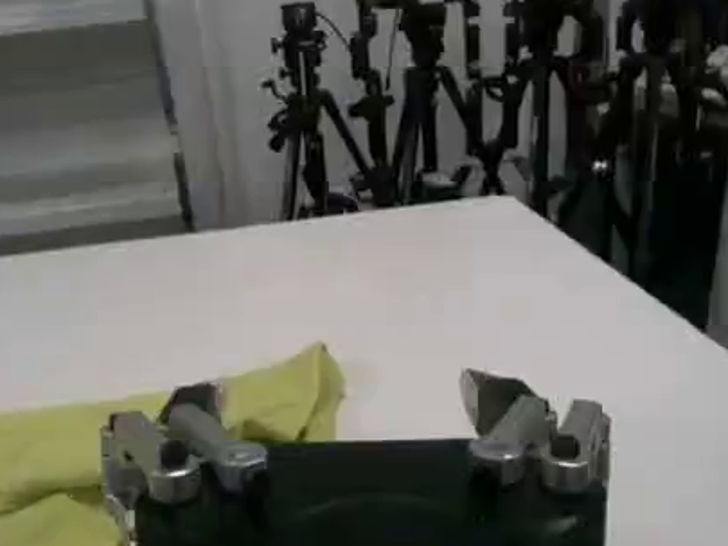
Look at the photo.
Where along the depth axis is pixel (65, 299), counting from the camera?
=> Close to 57.3 cm.
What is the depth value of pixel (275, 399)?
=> Roughly 40.2 cm.
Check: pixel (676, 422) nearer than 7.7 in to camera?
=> no
